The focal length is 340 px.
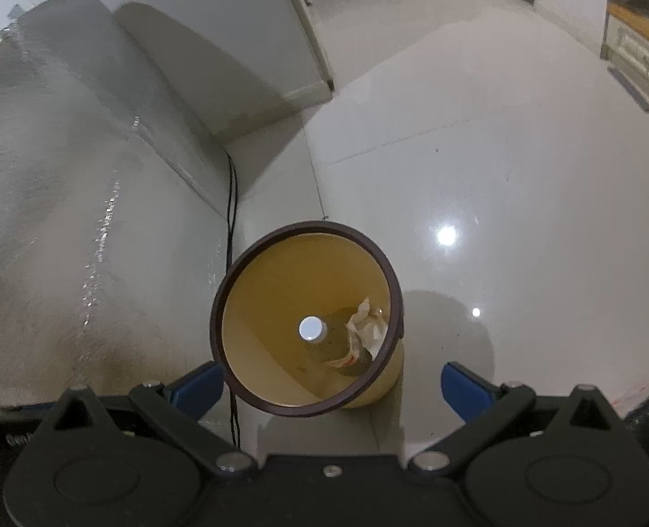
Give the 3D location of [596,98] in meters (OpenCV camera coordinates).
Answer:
(0.816, -0.521, 0.676)

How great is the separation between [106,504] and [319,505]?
0.036 m

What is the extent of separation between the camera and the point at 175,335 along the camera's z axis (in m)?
0.524

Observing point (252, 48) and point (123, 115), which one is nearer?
point (123, 115)

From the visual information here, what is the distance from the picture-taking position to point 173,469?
4.9 centimetres

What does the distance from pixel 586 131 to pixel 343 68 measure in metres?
0.834

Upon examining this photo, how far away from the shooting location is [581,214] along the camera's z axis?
1.852 ft

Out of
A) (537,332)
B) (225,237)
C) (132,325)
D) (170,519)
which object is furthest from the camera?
(225,237)

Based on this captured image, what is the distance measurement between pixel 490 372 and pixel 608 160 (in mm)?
628

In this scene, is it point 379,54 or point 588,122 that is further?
point 379,54

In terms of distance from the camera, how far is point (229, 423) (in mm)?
573

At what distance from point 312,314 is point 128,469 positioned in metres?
0.566

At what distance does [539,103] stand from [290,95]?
751 mm

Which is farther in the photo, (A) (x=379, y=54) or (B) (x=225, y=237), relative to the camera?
(A) (x=379, y=54)

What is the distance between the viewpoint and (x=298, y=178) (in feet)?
2.831

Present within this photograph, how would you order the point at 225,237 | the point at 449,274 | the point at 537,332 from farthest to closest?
the point at 225,237 → the point at 449,274 → the point at 537,332

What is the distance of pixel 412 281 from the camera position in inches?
25.02

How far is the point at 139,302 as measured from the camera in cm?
46.5

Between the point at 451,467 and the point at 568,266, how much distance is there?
660 mm

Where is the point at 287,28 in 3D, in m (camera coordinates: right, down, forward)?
(-0.110, -0.664, 0.775)

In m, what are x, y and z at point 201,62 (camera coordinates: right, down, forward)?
(-0.359, -0.584, 0.801)

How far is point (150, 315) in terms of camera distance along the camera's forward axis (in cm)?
48.1

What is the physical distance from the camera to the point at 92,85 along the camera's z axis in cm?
43.6
